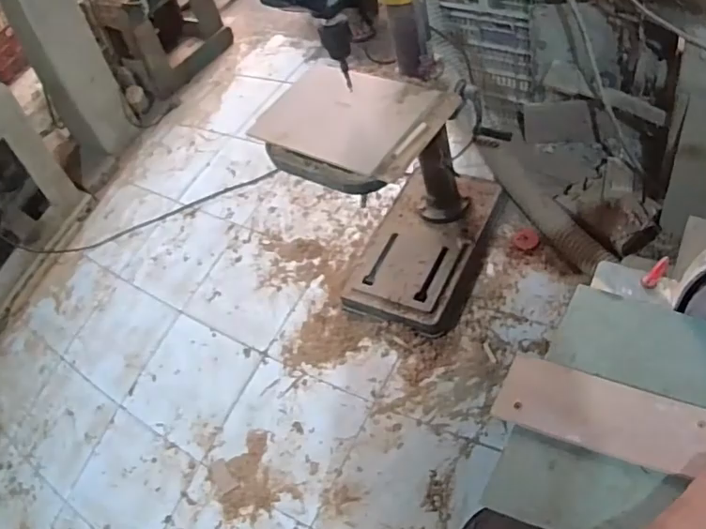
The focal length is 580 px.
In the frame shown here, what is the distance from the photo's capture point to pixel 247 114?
6.314 ft

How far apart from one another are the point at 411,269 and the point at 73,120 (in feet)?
4.384

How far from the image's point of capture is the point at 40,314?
1556mm

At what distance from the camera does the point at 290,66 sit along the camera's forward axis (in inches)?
81.11

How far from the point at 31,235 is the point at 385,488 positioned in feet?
4.592

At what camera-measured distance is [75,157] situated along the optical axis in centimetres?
208.4

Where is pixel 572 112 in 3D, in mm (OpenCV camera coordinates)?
(539, -382, 1333)

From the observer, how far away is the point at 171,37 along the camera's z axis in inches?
87.64

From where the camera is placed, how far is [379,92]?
3.127 ft

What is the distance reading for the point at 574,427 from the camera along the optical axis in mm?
446

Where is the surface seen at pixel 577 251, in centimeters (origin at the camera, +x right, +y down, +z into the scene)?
(48.7, -2.5, 119.7)

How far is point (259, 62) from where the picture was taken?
2114 millimetres

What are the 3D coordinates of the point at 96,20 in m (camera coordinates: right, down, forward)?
(-1.028, -0.865, 1.906)

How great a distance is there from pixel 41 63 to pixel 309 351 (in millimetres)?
1460

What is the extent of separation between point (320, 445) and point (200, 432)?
289mm

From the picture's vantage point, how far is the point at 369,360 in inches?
48.71
